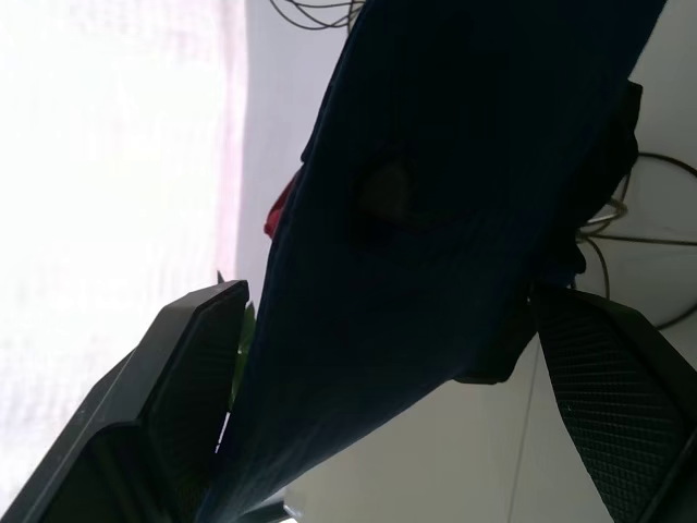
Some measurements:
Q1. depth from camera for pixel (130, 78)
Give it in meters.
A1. About 0.599 m.

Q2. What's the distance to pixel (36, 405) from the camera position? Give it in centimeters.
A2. The camera is 64.0 cm from pixel (36, 405).

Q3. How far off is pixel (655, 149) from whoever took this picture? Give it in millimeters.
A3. Somewhere near 337 mm.

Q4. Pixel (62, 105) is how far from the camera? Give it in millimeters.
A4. I'd estimate 566 mm.

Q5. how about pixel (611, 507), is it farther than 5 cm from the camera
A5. yes

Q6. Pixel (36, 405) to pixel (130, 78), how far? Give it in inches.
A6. Estimated: 19.9 in.

